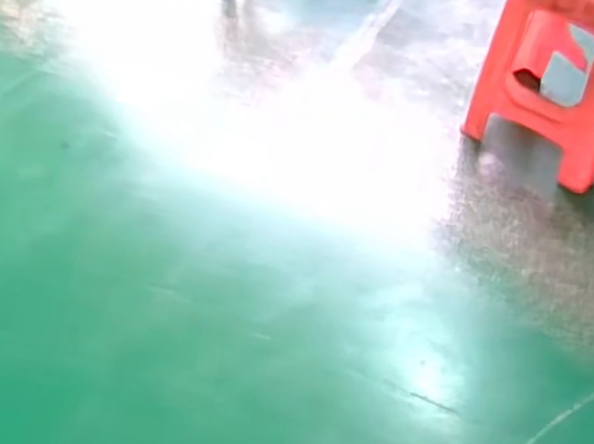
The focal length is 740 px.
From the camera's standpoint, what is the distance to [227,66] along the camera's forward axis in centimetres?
217.5

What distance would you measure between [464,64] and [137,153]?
3.157ft

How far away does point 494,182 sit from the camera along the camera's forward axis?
1850mm

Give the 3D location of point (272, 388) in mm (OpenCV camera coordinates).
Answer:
(-44, 317, 1387)

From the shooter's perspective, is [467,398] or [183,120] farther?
[183,120]

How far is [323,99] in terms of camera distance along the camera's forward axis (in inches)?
82.14

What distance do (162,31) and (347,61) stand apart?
560mm

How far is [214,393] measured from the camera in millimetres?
1336

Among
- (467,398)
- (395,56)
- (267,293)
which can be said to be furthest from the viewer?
(395,56)

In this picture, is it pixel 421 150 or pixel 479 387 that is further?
pixel 421 150

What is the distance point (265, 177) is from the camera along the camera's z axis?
184.9cm

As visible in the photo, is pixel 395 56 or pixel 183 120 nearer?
pixel 183 120

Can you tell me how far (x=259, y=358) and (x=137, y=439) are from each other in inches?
10.51

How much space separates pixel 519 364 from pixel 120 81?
4.321ft

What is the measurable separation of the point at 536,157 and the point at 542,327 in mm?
518

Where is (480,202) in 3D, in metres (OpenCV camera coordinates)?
(0.458, -0.049, 1.805)

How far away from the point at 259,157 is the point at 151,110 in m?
0.33

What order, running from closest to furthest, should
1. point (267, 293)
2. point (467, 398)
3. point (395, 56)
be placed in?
point (467, 398) < point (267, 293) < point (395, 56)

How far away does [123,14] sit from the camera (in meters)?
2.34

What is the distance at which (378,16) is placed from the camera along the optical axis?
7.658 feet

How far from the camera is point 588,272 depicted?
166.7cm

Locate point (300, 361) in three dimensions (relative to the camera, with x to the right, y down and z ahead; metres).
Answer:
(0.007, 0.277, 1.448)

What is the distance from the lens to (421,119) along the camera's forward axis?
201.4 centimetres
